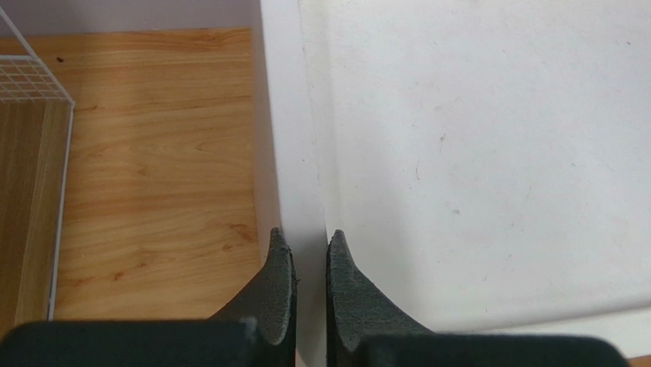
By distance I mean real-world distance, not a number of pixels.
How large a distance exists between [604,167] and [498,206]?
6.3cm

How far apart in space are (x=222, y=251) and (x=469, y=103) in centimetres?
26.3

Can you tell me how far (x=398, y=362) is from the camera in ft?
0.11

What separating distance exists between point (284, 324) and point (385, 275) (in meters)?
0.11

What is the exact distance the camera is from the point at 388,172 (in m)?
0.20

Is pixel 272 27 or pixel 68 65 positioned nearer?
pixel 272 27

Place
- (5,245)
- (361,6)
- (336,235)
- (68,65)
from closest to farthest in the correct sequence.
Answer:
(336,235) → (361,6) → (5,245) → (68,65)

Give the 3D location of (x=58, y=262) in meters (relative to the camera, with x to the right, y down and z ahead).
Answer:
(-0.232, 0.069, 0.368)

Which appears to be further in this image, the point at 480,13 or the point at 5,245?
the point at 5,245

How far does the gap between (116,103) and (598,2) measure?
412mm

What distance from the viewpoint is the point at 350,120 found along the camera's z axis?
20.1cm

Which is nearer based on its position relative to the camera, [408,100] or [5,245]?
[408,100]

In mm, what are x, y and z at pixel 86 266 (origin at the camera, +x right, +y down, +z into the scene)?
(-209, 72, 370)

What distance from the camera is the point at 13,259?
35.3 centimetres

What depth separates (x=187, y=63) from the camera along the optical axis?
0.46 metres

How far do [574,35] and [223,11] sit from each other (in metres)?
0.35

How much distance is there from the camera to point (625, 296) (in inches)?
7.57

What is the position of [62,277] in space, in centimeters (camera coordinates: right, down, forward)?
(-22.6, 8.1, 36.4)

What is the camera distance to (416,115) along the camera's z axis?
208 millimetres

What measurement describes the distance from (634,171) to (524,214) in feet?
0.22

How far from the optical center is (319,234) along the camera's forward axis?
0.13 metres

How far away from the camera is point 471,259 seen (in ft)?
0.62

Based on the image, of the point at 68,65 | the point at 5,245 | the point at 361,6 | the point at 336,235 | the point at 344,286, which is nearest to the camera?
the point at 344,286
